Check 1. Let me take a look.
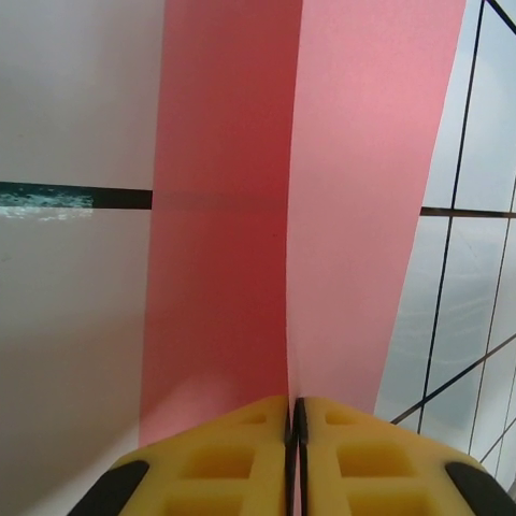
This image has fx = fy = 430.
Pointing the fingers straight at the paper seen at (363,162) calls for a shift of 2.2cm right and 3.8cm up.
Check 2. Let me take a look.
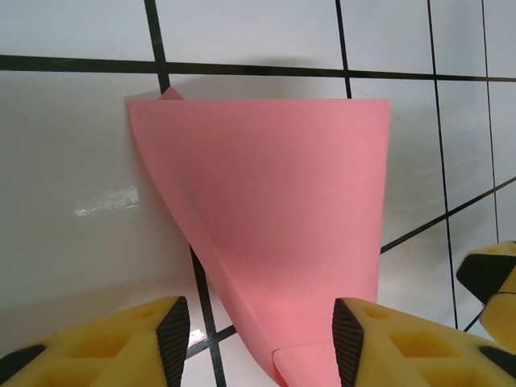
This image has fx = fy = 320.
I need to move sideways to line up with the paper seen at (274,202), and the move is 0.5cm right.
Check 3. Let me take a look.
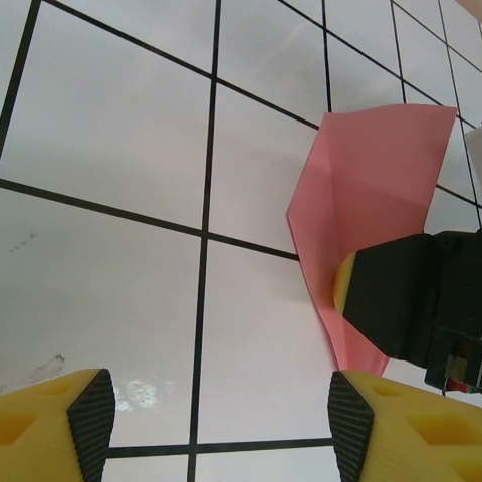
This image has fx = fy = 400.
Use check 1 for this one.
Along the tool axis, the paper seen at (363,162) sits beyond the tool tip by 7.4cm.
